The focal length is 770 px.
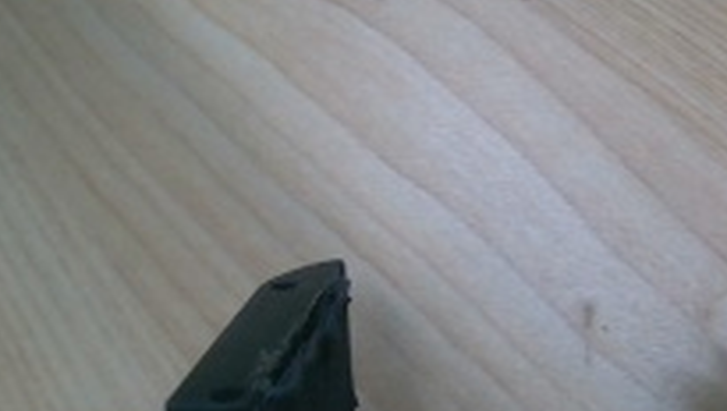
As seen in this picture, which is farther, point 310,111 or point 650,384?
point 310,111

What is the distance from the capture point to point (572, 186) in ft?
0.40

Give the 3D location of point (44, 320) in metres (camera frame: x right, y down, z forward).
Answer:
(-0.047, 0.018, 0.123)

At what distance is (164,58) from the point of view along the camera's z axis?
152 millimetres

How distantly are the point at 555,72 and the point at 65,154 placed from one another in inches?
3.36

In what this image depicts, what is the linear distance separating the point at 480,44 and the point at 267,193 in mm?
48

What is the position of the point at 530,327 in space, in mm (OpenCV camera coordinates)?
(25, 18, 110)

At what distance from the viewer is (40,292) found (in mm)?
126

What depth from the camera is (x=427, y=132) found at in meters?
0.13

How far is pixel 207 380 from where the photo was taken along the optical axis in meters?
0.07

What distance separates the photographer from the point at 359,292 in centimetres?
11.8

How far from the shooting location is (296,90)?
5.63 inches

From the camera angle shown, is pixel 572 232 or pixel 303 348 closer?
pixel 303 348

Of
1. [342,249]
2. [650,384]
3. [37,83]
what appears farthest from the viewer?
[37,83]

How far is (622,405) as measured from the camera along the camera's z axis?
0.334 ft

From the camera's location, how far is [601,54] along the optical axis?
138 mm

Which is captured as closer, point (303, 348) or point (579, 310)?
point (303, 348)

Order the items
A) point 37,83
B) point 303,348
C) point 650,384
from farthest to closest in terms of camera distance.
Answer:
1. point 37,83
2. point 650,384
3. point 303,348

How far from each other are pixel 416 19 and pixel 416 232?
4.7cm

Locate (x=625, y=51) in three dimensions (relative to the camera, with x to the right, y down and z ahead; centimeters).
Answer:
(4.8, -2.8, 13.7)

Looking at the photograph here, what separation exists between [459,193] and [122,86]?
0.214ft

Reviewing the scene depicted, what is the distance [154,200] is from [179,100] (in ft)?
0.07

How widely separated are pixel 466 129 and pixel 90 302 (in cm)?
6.5
